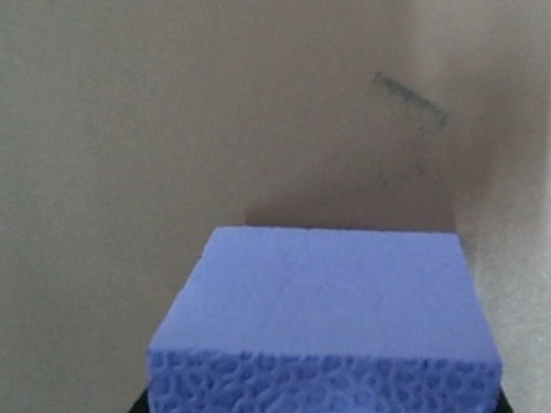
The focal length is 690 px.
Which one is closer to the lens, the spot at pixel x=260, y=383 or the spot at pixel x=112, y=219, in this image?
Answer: spot at pixel x=260, y=383
